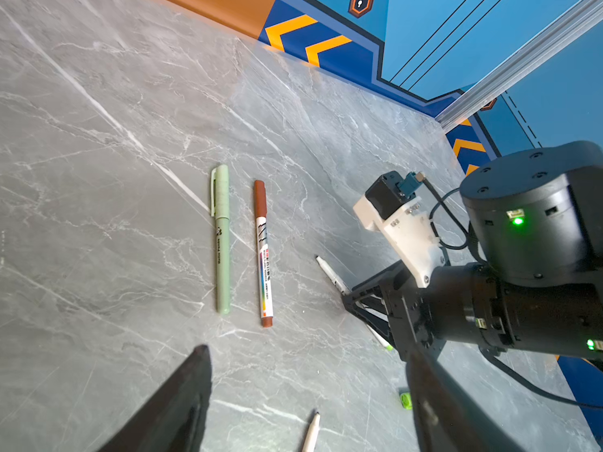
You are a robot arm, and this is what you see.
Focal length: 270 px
does the gripper need to shift left to line up with the white pen located at (329, 272)
True or false?
Answer: false
Is the sage-green pen located at (219, 184) positioned less than 10cm from the arm's fingertips? True or false?
Answer: false
How far is the white pen located at (329, 272) from where the picture was taken (cm)?
Answer: Roughly 30.8cm.
